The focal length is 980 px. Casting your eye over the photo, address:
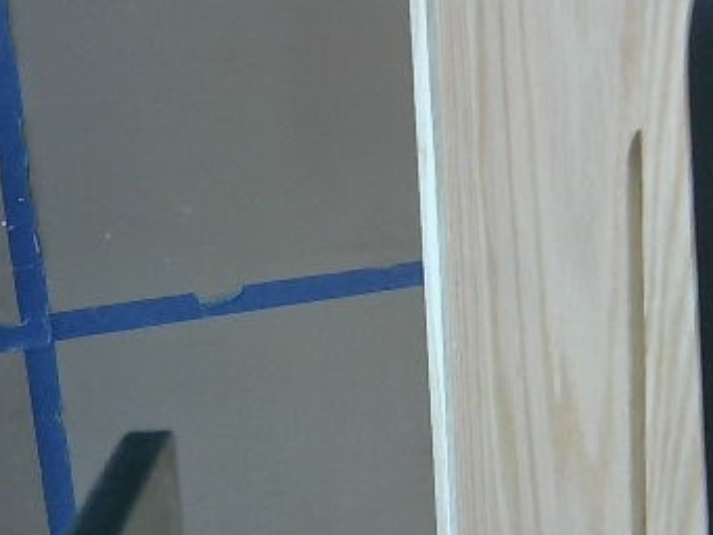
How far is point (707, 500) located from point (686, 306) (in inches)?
2.91

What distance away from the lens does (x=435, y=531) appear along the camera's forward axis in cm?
38.8

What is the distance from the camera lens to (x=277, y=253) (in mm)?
349

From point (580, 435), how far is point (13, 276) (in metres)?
0.19

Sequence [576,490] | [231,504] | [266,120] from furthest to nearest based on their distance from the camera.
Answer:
1. [231,504]
2. [266,120]
3. [576,490]

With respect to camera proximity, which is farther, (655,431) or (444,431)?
(444,431)

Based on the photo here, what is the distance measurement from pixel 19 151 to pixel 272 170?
0.272 feet

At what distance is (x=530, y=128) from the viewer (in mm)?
271

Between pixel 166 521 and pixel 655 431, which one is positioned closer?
pixel 166 521

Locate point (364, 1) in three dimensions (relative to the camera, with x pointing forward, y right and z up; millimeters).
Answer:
(340, 3, 94)

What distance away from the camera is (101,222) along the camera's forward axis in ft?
1.09

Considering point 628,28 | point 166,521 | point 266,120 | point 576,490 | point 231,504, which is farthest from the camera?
point 231,504

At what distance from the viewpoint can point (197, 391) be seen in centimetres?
35.2

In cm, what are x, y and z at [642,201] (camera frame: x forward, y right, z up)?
(22.4, 6.6, 1.5)

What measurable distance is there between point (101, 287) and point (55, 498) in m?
0.07

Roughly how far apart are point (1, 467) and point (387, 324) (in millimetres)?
142

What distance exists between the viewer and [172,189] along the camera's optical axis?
0.34 meters

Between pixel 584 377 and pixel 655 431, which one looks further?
pixel 584 377

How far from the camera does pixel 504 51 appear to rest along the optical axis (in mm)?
280

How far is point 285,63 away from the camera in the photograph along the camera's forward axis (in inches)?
13.28

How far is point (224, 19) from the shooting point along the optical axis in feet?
1.08

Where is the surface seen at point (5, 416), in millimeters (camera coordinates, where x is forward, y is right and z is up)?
(336, -118, -50)

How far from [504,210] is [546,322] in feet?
0.13
